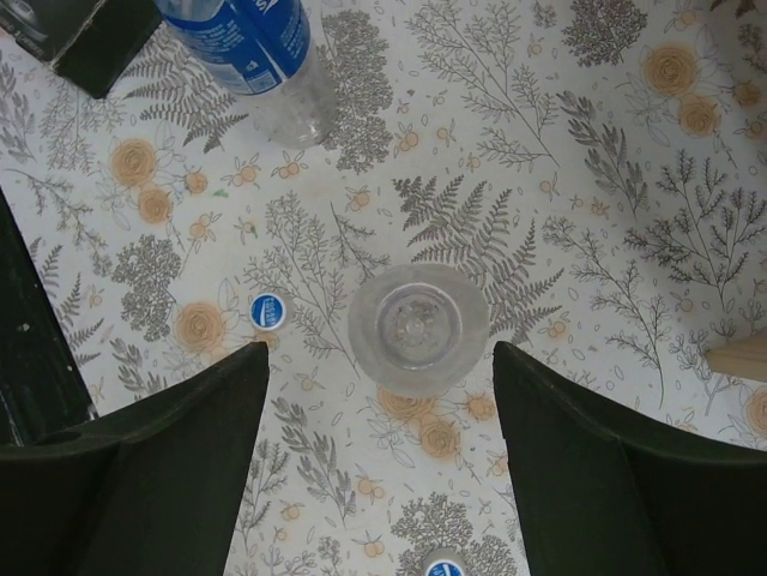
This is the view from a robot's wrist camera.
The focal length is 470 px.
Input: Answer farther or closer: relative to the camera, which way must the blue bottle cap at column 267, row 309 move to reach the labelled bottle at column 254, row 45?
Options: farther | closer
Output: closer
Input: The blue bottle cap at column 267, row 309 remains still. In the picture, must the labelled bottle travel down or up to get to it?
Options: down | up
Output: down
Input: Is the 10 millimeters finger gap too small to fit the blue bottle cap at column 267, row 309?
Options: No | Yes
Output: Yes
